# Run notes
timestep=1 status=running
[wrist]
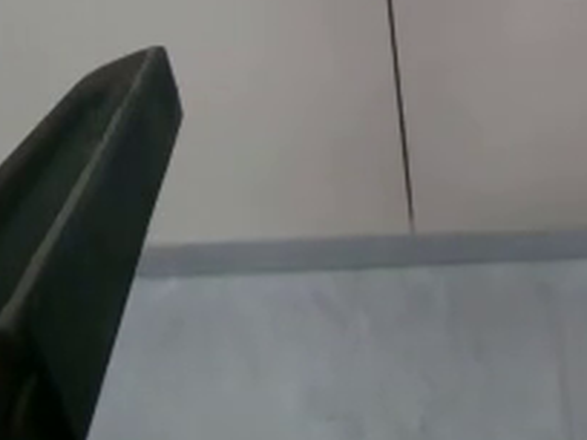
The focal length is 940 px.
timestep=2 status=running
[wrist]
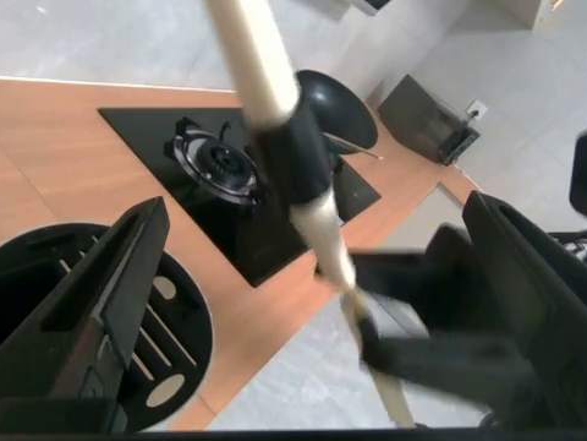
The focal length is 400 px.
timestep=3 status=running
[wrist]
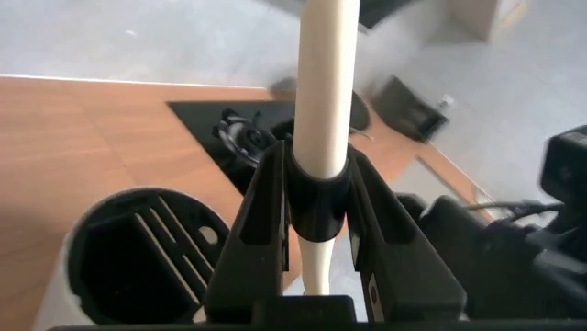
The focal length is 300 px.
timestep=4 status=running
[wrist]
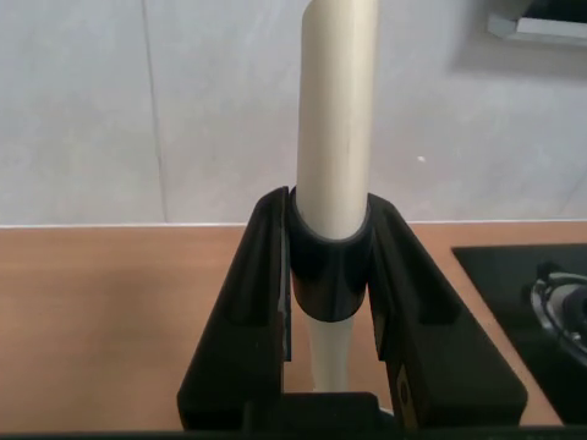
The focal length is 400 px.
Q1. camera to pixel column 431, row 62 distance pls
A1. 55.1 centimetres from the camera.

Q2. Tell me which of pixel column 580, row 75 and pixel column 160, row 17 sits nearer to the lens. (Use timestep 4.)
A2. Pixel column 160, row 17 is closest.

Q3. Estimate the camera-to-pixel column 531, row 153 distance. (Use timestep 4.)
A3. 66.7 centimetres.

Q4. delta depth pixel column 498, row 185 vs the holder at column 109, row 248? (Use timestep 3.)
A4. That's about 137.2 centimetres.

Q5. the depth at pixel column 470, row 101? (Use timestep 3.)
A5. Around 160.6 centimetres.

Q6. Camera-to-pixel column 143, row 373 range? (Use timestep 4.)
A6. Close to 46.9 centimetres.

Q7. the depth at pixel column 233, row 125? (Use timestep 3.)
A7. Approximately 72.0 centimetres.

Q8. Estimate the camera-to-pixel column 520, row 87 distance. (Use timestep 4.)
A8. It's 58.5 centimetres away.

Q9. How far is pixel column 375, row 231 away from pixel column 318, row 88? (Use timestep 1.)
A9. Roughly 18.2 centimetres.

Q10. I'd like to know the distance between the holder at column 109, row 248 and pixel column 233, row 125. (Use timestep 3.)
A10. Close to 52.1 centimetres.

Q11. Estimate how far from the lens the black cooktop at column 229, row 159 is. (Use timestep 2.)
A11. Roughly 71.6 centimetres.

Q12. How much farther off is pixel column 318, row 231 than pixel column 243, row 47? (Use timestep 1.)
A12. Close to 16.4 centimetres.

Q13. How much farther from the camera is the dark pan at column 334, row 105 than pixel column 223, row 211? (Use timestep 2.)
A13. The dark pan at column 334, row 105 sits 55.1 centimetres further back.

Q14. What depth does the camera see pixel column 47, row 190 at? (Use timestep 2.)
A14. Looks like 49.0 centimetres.

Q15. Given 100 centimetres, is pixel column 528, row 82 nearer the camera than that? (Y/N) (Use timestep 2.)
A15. N

